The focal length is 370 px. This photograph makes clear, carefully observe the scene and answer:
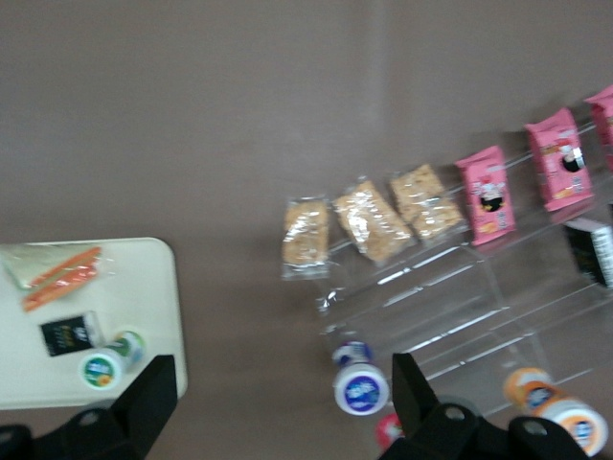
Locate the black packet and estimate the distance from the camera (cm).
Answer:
(69, 333), 55.1 cm

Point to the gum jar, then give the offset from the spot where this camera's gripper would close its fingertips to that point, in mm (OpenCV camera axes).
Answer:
(101,370), offset (-277, 138, 345)

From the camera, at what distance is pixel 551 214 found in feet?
1.650

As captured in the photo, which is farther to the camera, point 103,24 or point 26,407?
point 26,407

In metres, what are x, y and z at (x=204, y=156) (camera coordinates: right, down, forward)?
(-0.157, -0.109, 0.544)

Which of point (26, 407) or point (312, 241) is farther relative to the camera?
point (26, 407)

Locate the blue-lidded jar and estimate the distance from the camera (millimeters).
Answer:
(360, 388), 407 millimeters

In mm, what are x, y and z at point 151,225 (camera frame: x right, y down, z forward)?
(-241, -7, 558)

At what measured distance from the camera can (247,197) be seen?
0.551m

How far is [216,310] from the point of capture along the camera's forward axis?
0.574 metres

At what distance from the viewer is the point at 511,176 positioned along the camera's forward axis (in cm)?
54.3

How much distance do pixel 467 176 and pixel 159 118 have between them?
0.441 m

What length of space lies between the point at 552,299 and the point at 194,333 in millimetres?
559

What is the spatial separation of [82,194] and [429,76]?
1.775ft

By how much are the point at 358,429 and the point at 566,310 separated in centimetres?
37.8

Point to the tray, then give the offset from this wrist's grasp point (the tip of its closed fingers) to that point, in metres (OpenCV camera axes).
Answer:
(144,278), offset (-0.247, 0.021, 0.412)

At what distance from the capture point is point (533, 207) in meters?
0.548

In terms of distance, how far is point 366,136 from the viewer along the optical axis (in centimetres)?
53.8

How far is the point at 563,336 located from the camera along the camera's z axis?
57.2 centimetres

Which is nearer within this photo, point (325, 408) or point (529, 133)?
point (529, 133)

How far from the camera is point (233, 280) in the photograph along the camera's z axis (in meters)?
0.568
